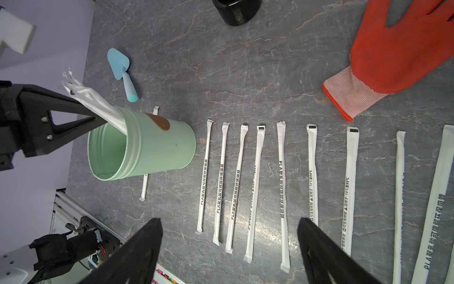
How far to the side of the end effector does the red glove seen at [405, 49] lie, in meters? Roughly 0.234 m right.
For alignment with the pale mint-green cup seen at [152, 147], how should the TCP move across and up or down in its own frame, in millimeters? You'd move 123 mm left and 40 mm down.
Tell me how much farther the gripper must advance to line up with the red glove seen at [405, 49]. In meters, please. 0.177 m from the fingertips.
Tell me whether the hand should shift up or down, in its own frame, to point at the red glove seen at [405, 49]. You'd move up.
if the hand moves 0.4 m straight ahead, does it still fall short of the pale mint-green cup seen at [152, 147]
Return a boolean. False
